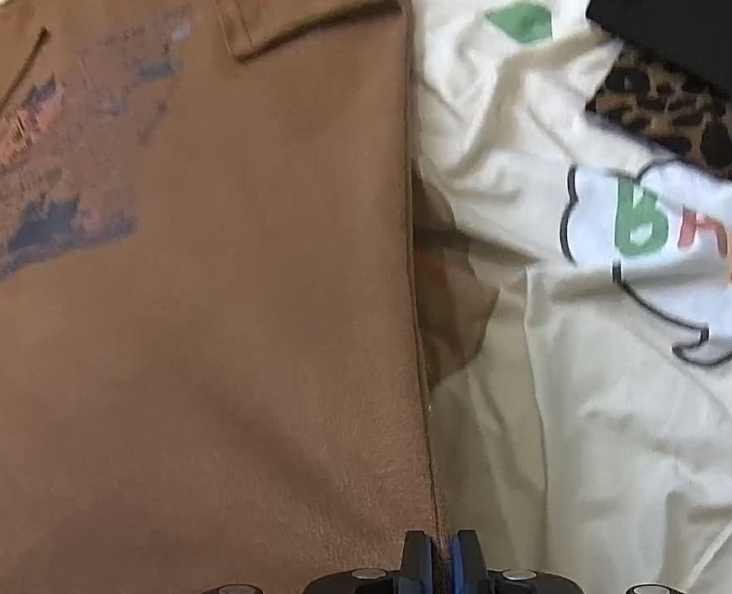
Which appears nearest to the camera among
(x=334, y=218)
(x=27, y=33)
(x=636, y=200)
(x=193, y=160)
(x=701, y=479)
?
(x=701, y=479)

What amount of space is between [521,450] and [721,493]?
0.319 ft

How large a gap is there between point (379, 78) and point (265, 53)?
9.8 cm

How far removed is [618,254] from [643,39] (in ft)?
0.444

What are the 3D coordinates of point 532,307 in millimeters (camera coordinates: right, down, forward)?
(80, 4, 289)

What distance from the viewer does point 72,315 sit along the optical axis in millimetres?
361

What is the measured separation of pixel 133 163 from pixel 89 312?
0.114 meters

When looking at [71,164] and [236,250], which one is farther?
[71,164]

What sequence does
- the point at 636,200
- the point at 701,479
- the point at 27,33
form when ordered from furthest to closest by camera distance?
the point at 27,33
the point at 636,200
the point at 701,479

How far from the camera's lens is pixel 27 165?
45.0 cm

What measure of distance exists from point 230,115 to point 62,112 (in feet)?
0.603

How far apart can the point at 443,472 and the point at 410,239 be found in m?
0.117

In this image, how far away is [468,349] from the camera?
297 millimetres

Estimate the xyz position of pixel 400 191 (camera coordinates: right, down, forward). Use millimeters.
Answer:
(17, -56, 325)

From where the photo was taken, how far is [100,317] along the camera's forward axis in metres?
0.351

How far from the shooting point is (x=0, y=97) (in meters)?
0.516

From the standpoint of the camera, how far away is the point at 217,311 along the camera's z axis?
0.326 m

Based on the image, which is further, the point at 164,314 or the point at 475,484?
the point at 164,314

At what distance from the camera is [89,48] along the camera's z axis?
493mm

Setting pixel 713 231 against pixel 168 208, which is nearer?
pixel 713 231

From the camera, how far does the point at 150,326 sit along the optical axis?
33.4cm

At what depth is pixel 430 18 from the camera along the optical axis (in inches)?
15.38

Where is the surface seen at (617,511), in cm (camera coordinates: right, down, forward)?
(11.2, 9.4, 24.7)
